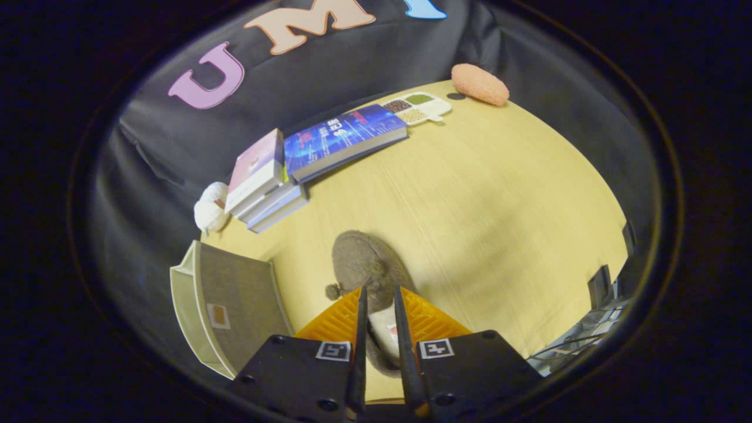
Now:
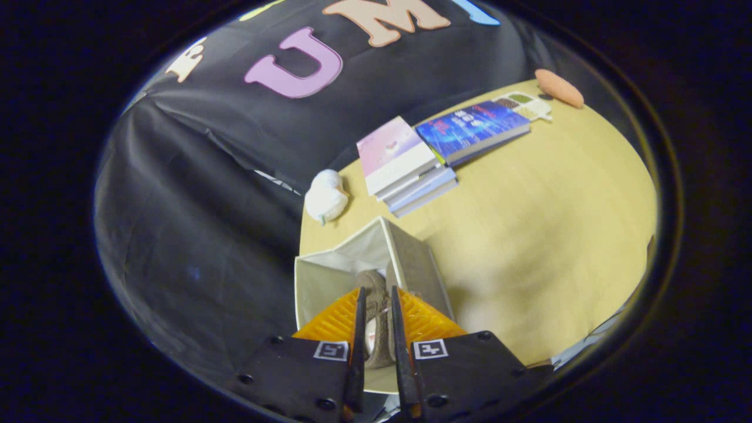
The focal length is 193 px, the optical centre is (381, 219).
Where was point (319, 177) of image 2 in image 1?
[207, 190]
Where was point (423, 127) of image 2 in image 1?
[290, 140]
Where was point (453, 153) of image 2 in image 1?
[297, 170]
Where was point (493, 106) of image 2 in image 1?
[374, 110]
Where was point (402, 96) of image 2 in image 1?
[299, 102]
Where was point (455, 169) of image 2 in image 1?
[306, 185]
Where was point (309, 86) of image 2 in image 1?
[214, 97]
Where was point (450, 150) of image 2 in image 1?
[296, 166]
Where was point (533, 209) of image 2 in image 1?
[375, 230]
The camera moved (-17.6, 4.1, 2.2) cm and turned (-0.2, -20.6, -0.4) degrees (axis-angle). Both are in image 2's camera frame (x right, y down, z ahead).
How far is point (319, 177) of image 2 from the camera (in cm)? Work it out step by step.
In image 1: (207, 190)
Lens distortion: too large to triangulate
Estimated depth ≈ 55.3 cm
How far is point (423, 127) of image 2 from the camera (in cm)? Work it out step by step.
In image 1: (290, 140)
Lens distortion: too large to triangulate
Estimated depth ≈ 43.7 cm
